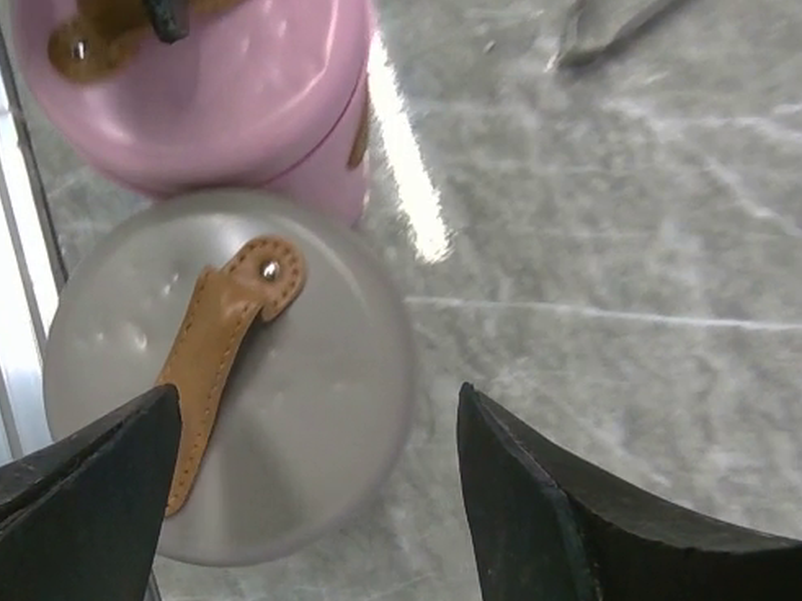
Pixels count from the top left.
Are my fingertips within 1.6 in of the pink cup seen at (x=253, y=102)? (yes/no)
No
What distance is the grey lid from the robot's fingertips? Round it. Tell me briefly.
My estimate: 1 in.
